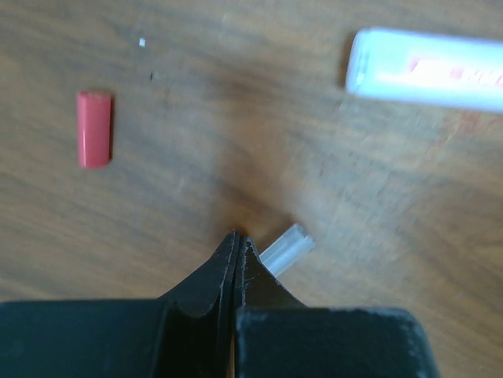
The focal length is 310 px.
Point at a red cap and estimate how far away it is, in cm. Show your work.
Location: (94, 128)
Opposite edges: (94, 92), (94, 167)
Apparent span = 167 - 92 = 75 px
True span: about 3.1 cm
Distance from the camera = focal length * true span / apparent span = 310 * 3.1 / 75 = 12.8 cm
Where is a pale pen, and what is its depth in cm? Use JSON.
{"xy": [428, 69], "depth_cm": 10.9}
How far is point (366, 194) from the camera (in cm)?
14.2
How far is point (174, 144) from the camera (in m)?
0.14
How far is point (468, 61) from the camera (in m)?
0.11
